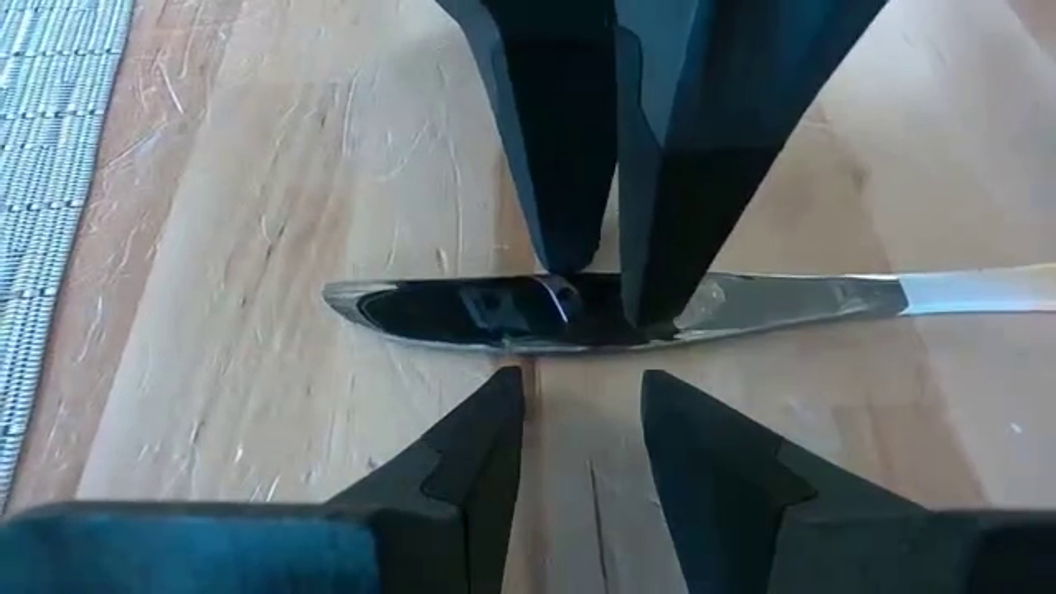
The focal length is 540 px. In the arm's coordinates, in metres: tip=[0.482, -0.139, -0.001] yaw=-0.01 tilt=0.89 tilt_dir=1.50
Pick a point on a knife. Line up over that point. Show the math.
Knife: at (596, 314)
Going straight down, the gripper lands at: (580, 398)
Offset right in the image ≈ 0.004 m
Offset up in the image ≈ 0.018 m
Image right, in the arm's axes = (cos(yaw), sin(yaw)) = (cos(-0.01), sin(-0.01)) = (1.000, -0.010)
Image up, in the arm's axes = (-sin(yaw), cos(yaw)) = (0.010, 1.000)
Move = offset right · image right + offset up · image up = 0.004 · (1.000, -0.010) + 0.018 · (0.010, 1.000) = (0.004, 0.018) m
New position = tip + move = (0.482, -0.139) + (0.004, 0.018) = (0.486, -0.121) m
Distance to move = √(0.004² + 0.018²) = 0.018 m
Lined up already (within 0.02 m)? 0.018 < 0.02, so yes
